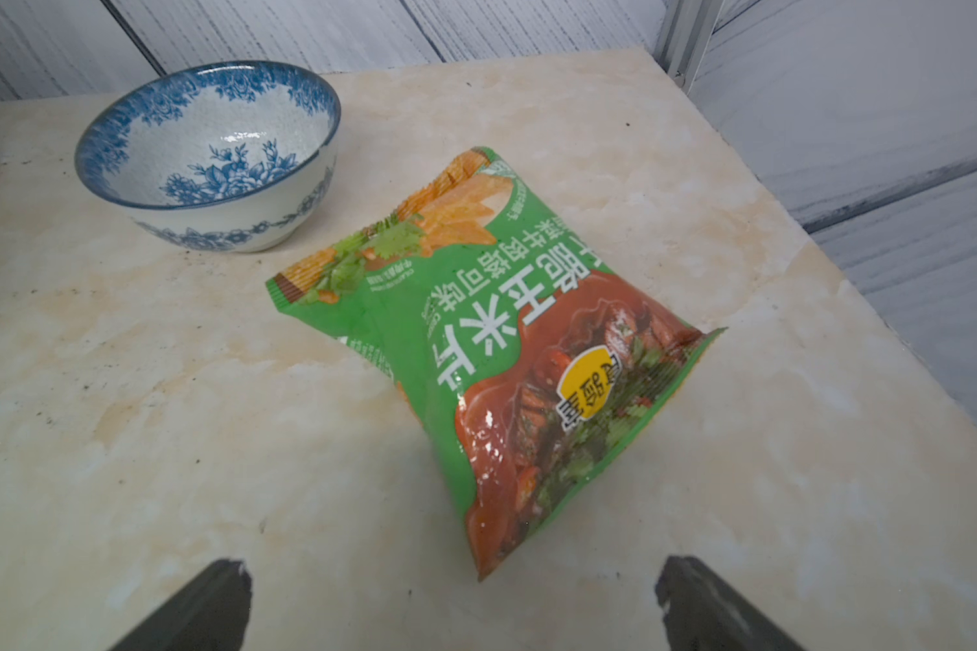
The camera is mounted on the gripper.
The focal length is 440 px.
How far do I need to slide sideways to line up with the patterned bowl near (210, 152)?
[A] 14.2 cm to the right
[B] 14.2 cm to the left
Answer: [B] 14.2 cm to the left
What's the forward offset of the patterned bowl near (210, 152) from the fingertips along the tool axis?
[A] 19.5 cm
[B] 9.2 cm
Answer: [A] 19.5 cm
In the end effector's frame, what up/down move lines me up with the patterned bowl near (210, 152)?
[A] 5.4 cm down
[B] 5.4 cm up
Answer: [B] 5.4 cm up
